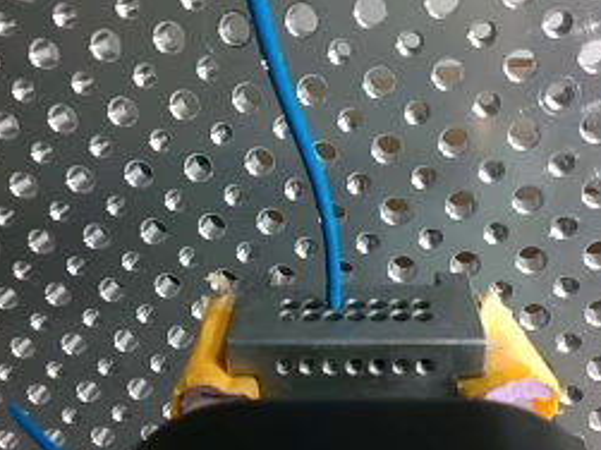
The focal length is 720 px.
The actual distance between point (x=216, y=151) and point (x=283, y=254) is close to 1.6in.
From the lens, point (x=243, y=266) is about 9.5in away.
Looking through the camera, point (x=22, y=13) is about 8.7in away.
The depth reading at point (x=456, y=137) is 8.4in.
